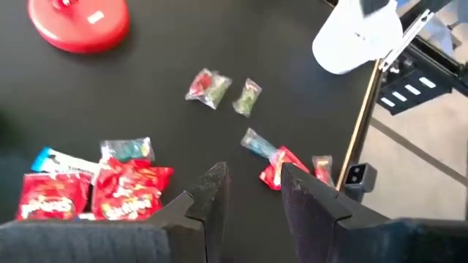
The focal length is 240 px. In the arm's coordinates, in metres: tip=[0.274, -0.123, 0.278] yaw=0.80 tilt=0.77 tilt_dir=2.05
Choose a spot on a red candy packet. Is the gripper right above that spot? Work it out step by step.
Red candy packet: pixel (54, 194)
Where the gripper would land: (189, 210)
Error right in the image ≈ -0.180 m
Error up in the image ≈ 0.016 m
Image right, in the arm's axes = (cos(yaw), sin(yaw)) = (cos(0.80), sin(0.80)) = (0.697, 0.717)
Image up, in the arm's axes = (-sin(yaw), cos(yaw)) = (-0.717, 0.697)
Move = error right · image right + error up · image up = -0.180 · (0.697, 0.717) + 0.016 · (-0.717, 0.697) = (-0.137, -0.118) m
Goal = tip + move = (0.274, -0.123) + (-0.137, -0.118) = (0.137, -0.241) m
Distance to move = √((-0.137)² + (-0.118)²) = 0.181 m
Lined up (within 0.02 m)? 0.181 ≥ 0.02, so no
